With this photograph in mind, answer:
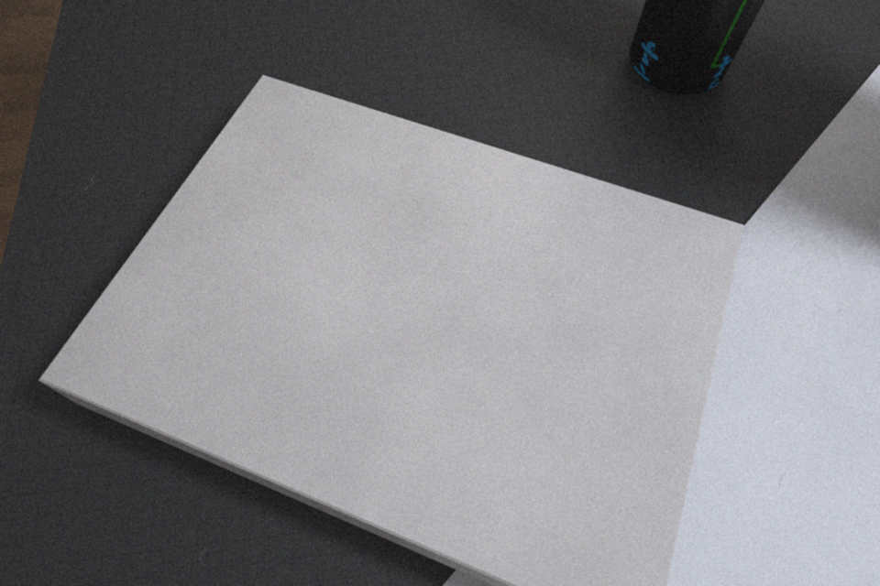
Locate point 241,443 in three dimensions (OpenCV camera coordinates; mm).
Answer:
(-69, 53, 219)

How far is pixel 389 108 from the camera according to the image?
33.4 centimetres

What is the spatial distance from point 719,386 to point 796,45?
221 mm

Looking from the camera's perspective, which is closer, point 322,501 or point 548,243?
point 322,501

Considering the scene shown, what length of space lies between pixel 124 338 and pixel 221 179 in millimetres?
79

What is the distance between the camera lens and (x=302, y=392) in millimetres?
228

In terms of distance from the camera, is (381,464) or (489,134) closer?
(381,464)

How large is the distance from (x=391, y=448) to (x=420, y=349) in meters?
0.038

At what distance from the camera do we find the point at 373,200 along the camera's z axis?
0.267m

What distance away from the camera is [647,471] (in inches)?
8.49

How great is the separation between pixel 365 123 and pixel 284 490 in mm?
162

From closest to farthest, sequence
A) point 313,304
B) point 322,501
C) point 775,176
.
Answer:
point 322,501, point 313,304, point 775,176

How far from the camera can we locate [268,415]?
22.4 cm

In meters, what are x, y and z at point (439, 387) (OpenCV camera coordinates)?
(0.000, 0.034, 0.229)

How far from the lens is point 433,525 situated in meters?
0.207

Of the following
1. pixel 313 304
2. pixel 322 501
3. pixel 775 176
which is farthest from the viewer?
pixel 775 176

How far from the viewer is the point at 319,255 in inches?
10.03

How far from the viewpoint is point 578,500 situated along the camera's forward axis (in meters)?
0.211

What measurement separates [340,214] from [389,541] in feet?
0.429

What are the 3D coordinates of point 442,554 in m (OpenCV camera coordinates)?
(0.001, 0.085, 0.203)

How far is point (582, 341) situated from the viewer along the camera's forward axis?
0.238 meters

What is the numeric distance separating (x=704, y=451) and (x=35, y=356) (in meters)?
0.280

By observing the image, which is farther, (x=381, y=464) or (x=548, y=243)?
(x=548, y=243)
